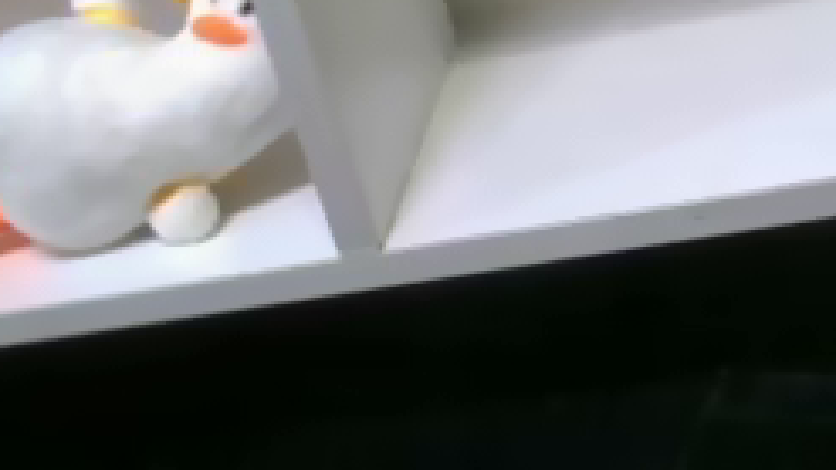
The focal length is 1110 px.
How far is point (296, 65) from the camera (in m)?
0.301
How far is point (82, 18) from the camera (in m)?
0.362
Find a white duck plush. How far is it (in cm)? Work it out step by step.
Location: (123, 113)
Endpoints: (41, 22), (79, 249)
Span in pixels = √((79 − 41)² + (249 − 22)²) = 230 px
Physical span ≈ 7.4 cm
Distance from the camera = focal length × physical span ÷ span in pixels = 1110 × 7.4 ÷ 230 = 35.7 cm
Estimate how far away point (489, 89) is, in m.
0.414
